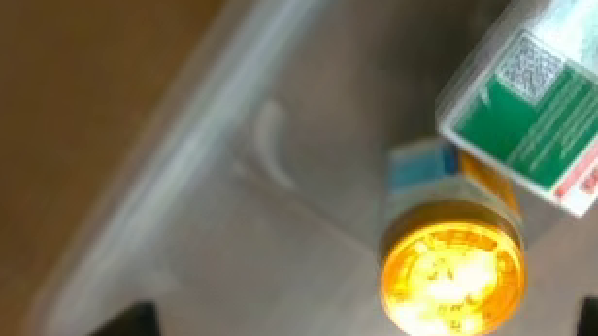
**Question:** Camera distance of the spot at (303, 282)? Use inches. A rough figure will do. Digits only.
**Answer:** 10

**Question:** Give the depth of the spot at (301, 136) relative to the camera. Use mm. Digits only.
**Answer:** 219

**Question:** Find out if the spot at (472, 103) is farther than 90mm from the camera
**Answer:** yep

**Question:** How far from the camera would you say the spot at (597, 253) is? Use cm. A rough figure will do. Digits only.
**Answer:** 22

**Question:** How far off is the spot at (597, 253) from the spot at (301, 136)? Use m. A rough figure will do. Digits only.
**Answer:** 0.11

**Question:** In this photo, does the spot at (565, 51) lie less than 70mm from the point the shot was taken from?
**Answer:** nope

